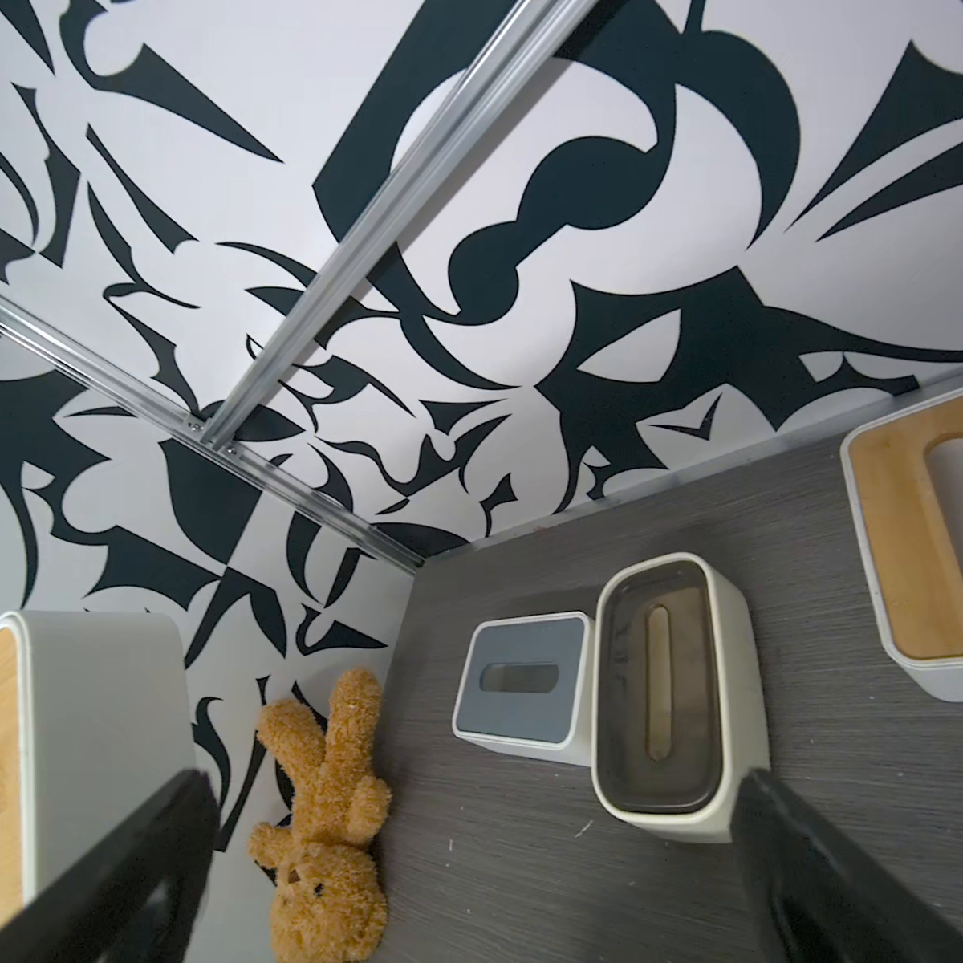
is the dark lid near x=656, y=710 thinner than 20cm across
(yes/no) yes
